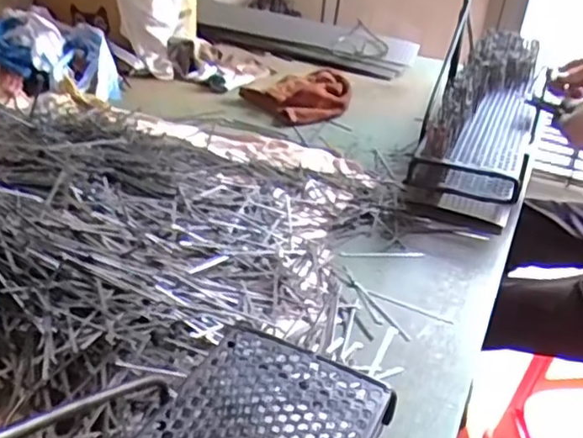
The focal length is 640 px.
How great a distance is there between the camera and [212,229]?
79.5 cm

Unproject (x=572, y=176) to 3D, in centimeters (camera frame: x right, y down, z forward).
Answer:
(111.9, -16.8, 249.2)

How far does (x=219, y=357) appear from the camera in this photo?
0.508 meters

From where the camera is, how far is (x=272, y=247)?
795mm

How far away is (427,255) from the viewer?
0.832 m

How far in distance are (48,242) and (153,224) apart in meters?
0.137

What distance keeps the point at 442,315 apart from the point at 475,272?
12.6 cm

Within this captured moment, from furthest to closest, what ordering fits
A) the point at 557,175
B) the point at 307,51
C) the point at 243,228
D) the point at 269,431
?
the point at 557,175 → the point at 307,51 → the point at 243,228 → the point at 269,431

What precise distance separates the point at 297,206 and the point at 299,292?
19.5cm

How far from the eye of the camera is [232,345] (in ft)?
1.710

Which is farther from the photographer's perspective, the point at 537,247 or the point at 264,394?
the point at 537,247

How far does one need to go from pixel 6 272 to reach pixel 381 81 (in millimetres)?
1014

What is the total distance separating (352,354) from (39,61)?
0.825 metres

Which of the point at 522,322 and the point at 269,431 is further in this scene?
the point at 522,322

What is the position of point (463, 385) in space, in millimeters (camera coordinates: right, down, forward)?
(171, 165, 618)

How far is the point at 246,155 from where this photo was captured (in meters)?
1.033

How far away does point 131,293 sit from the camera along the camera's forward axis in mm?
637

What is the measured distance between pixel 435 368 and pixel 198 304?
0.253 meters

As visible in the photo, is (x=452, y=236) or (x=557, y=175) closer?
(x=452, y=236)

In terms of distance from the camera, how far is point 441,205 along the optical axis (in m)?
0.922

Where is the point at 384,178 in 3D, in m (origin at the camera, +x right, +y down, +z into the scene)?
(0.145, -0.063, 0.995)

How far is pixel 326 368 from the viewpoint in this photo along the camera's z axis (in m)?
0.503

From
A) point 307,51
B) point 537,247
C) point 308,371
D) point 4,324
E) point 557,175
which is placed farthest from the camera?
point 557,175
